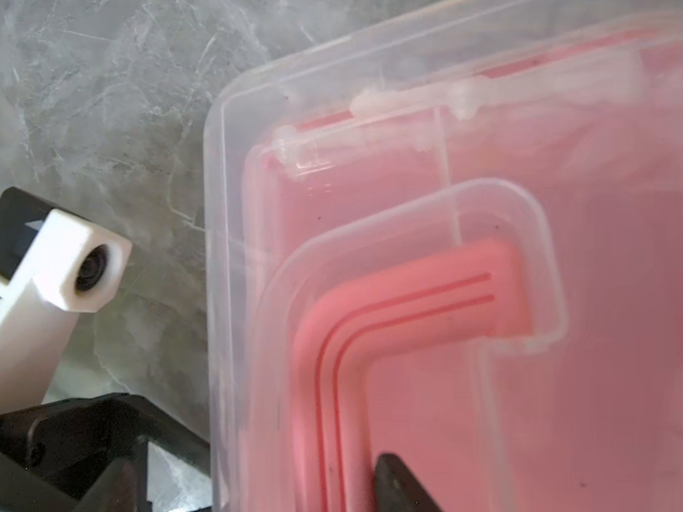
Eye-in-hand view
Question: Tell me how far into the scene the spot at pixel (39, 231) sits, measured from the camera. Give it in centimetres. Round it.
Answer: approximately 13 cm

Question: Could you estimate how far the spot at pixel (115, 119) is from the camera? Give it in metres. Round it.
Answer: approximately 0.29 m

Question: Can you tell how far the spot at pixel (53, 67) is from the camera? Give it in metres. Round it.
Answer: approximately 0.32 m

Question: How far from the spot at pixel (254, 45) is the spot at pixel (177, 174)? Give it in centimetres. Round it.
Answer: approximately 10 cm

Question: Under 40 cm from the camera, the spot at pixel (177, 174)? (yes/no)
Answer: yes

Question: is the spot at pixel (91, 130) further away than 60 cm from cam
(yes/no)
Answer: no

